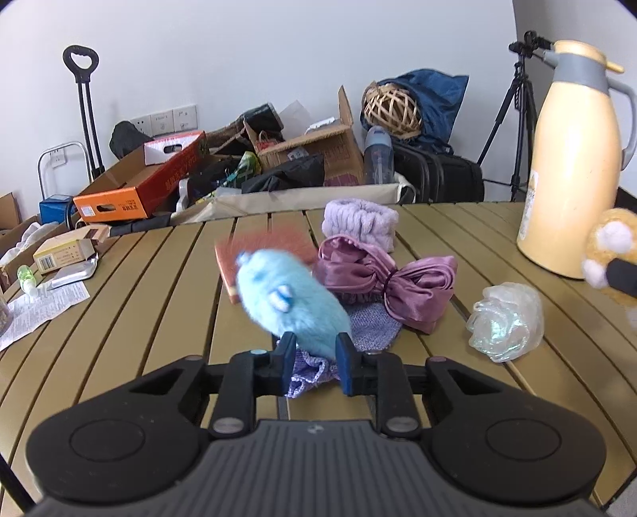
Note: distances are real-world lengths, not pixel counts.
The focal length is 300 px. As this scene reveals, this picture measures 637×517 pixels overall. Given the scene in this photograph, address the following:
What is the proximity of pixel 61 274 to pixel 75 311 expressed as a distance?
13.8 cm

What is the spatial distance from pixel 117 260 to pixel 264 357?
428mm

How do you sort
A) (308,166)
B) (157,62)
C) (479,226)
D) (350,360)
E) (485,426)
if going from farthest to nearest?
(157,62)
(308,166)
(479,226)
(350,360)
(485,426)

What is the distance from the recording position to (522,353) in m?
0.184

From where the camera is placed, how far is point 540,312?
184mm

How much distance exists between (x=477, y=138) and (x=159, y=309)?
129.5 centimetres

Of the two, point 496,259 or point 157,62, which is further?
point 157,62

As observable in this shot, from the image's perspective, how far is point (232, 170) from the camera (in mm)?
639

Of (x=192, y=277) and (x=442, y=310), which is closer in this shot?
(x=442, y=310)

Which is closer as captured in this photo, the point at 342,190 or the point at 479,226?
the point at 479,226

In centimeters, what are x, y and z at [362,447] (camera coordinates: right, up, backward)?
(0.9, -3.7, -5.2)

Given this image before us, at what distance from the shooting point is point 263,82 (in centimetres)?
88.0

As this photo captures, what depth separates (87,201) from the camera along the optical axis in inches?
20.14

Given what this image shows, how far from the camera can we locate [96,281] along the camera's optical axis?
346mm

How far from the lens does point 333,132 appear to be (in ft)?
1.879

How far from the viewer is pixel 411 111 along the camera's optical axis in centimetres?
83.7

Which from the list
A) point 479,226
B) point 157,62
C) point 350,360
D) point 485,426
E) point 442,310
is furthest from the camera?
point 157,62

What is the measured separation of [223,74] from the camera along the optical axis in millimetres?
841

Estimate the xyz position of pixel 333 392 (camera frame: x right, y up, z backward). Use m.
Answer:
(0.012, -0.089, -0.195)

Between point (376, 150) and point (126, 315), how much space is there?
0.622 m

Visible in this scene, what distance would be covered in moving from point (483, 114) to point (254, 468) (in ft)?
4.549

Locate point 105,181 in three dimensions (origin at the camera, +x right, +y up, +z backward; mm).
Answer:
(-556, 224, -618)

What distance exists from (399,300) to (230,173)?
0.526 meters
